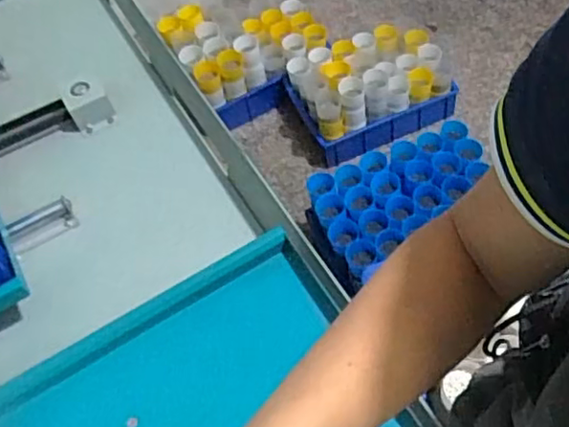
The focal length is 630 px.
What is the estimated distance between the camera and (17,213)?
0.94 m

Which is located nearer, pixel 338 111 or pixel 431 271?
pixel 431 271

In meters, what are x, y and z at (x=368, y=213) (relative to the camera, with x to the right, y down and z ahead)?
(0.174, -0.003, 1.261)

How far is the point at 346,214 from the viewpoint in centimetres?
126.6

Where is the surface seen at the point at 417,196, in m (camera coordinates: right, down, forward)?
(0.275, -0.035, 1.265)

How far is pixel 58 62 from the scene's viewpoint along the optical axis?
112.1 cm

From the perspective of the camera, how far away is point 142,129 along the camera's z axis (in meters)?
1.03

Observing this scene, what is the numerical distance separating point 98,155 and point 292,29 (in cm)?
80.4

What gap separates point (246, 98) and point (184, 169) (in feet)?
2.19

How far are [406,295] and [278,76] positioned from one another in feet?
4.32

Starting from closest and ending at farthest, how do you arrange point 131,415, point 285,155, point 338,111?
point 131,415, point 338,111, point 285,155

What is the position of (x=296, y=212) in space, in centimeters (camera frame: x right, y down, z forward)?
(3.7, -0.7, 155.4)

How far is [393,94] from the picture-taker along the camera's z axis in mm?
1485

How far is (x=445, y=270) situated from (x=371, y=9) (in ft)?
5.31

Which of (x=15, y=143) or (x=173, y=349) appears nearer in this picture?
(x=173, y=349)

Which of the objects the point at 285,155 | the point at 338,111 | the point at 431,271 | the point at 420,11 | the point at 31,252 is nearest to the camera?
the point at 431,271

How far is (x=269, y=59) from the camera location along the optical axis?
1.57m

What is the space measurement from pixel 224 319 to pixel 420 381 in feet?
1.42

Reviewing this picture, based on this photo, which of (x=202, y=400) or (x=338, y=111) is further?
(x=338, y=111)

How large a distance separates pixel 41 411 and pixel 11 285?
0.504 feet

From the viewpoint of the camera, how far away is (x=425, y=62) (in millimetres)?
1549

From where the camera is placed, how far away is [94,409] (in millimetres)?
716

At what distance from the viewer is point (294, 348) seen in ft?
2.47
